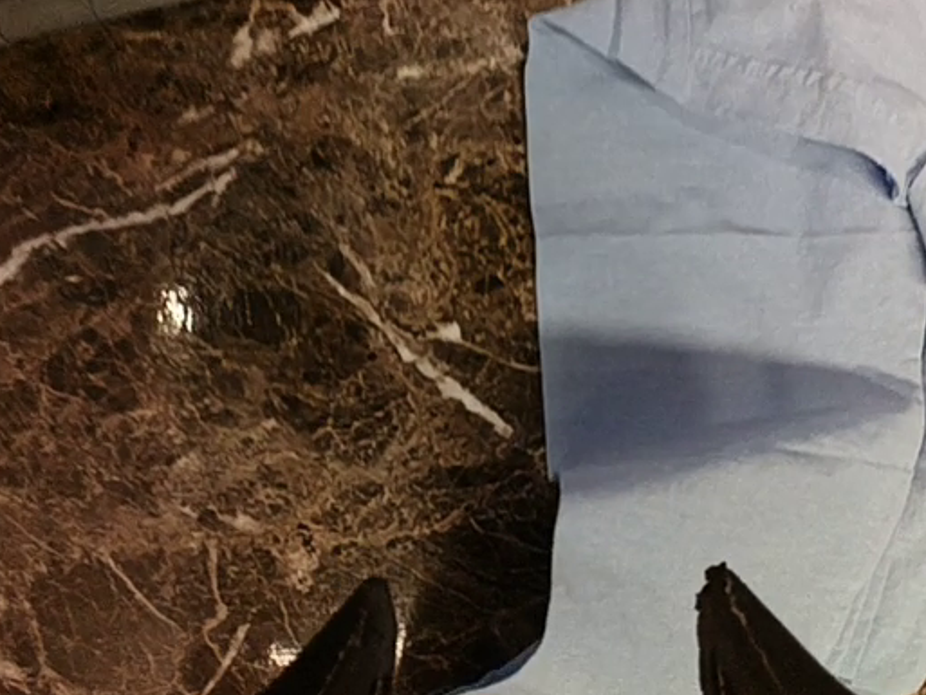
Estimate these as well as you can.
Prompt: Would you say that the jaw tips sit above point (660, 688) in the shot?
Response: Yes.

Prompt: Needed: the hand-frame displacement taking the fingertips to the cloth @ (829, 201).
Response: The cloth @ (829, 201) is 4.7 in to the right, 0.7 in up and 6.7 in forward.

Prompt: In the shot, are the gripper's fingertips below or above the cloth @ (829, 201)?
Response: The gripper's fingertips appear below the cloth @ (829, 201) in the shot.

